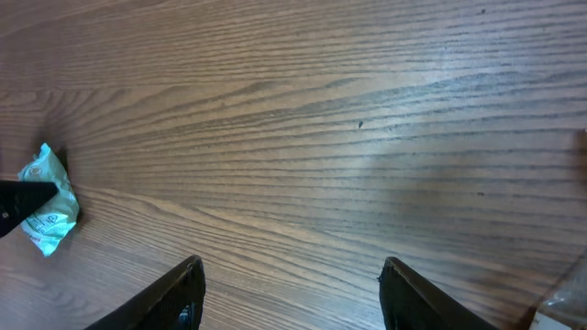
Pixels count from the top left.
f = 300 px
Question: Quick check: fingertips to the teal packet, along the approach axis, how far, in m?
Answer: 0.224 metres.

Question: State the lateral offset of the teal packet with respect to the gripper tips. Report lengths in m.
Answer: Left by 0.300 metres.

